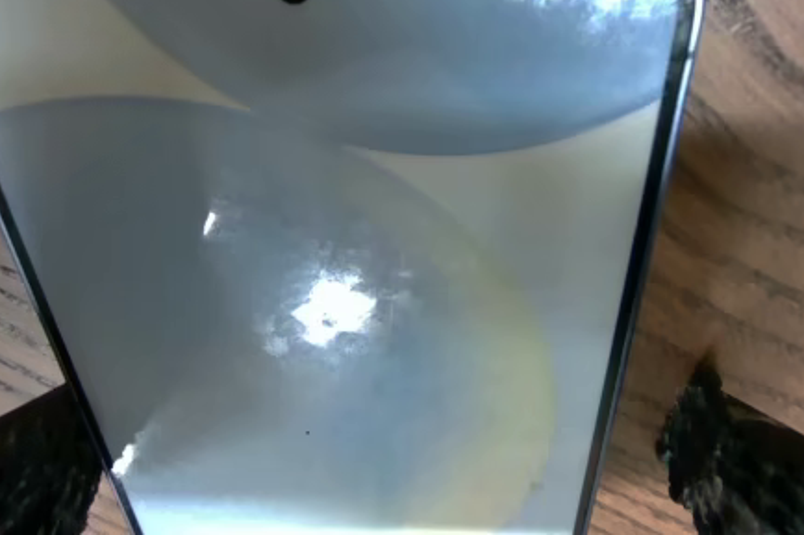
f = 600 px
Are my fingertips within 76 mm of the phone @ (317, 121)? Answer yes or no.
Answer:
Yes
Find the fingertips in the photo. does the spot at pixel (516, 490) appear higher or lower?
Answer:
Lower
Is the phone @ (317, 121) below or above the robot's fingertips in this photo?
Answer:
Above
